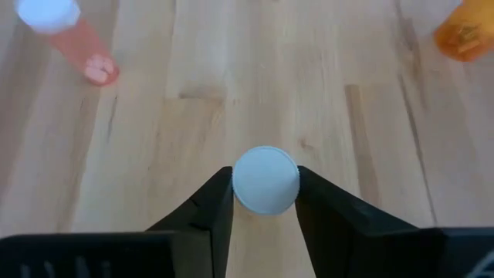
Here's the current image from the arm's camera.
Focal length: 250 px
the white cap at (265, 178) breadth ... 2.5 cm.
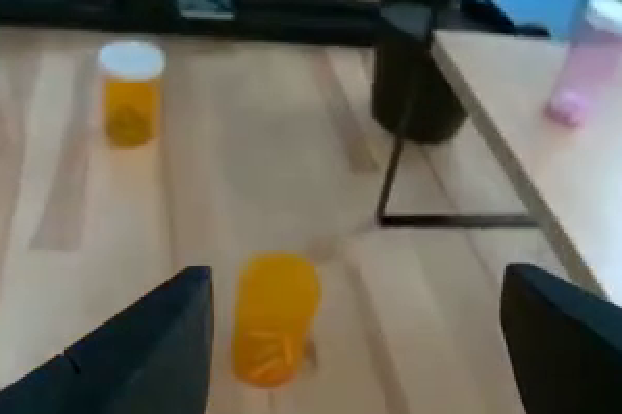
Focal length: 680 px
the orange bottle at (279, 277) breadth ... 3.8 cm.
